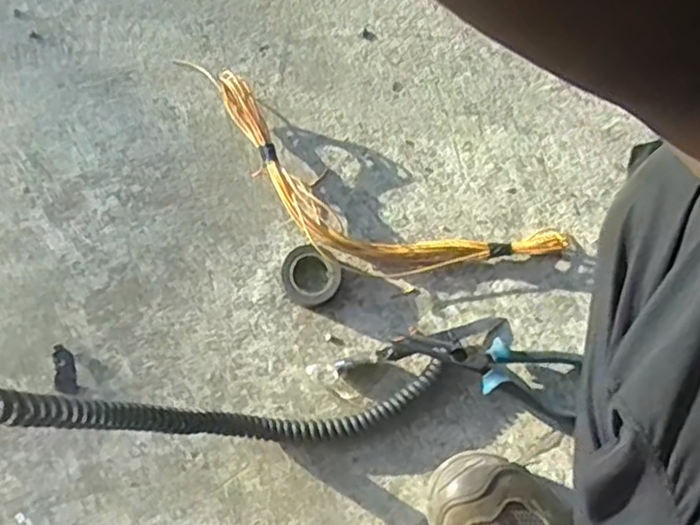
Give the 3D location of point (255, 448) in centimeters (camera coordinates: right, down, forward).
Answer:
(-8.2, 16.1, 59.0)

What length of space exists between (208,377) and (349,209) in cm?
20.5

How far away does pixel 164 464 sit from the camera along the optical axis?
58.7cm

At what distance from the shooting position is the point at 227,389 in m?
0.605

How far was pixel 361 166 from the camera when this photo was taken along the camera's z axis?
66.6 centimetres

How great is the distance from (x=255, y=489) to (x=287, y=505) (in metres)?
0.031

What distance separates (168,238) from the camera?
643 mm

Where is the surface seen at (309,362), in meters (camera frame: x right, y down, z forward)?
(-0.037, 0.090, 0.611)

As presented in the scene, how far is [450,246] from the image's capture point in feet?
2.054

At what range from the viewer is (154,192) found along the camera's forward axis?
2.150ft

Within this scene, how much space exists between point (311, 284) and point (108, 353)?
0.193m

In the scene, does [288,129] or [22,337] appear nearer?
[22,337]

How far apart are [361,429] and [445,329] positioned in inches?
4.66

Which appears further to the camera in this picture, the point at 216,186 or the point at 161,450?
the point at 216,186

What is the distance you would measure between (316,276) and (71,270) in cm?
22.9

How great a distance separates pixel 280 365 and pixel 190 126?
256mm

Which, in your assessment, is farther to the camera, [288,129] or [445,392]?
[288,129]

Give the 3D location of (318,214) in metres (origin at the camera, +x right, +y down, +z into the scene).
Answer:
(-0.030, -0.045, 0.632)

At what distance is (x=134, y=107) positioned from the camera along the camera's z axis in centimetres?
68.0

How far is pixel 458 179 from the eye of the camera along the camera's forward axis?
66.5cm

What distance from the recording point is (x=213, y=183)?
659mm
